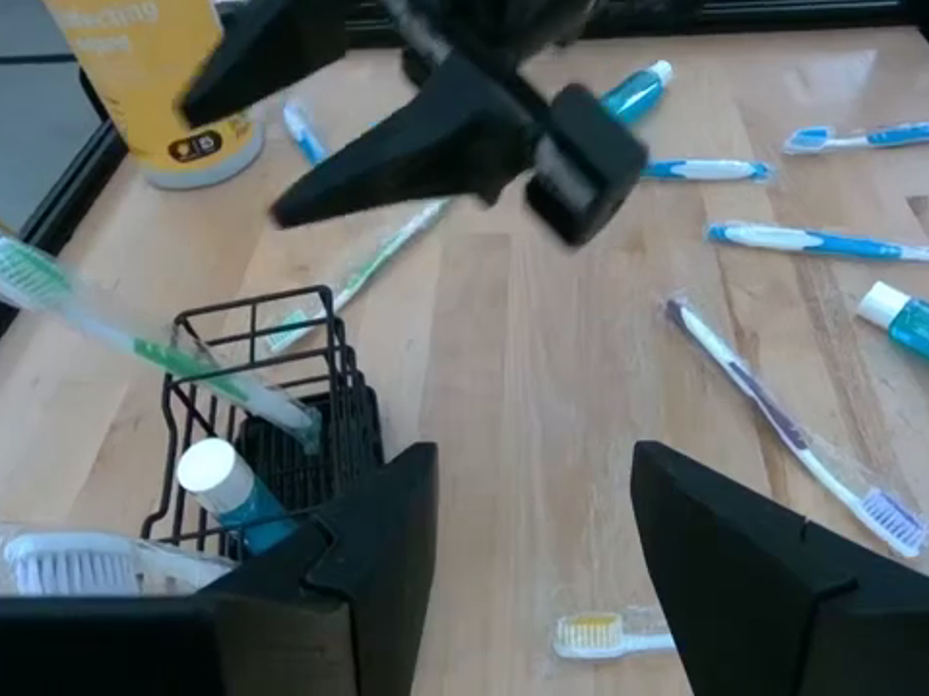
Q: Please say if the green-bristled toothbrush seen at (121, 330) is on the left or right of the tool.
A: Left
Q: From the wrist cam's point of view, where is the teal toothpaste tube seen at (227, 489) relative to the gripper's aim, horizontally and vertically?
A: 4.1 inches left / 2.9 inches down
Q: Where does the caddy seen at (268, 417) sit, left or right, with respect to the gripper?
A: Left
Q: Estimate the distance between the camera and the green-bristled toothbrush seen at (121, 330).
A: 9.4 inches
Q: remaining end effector advance to the teal toothpaste tube seen at (227, 489)?
A: 4.2 inches
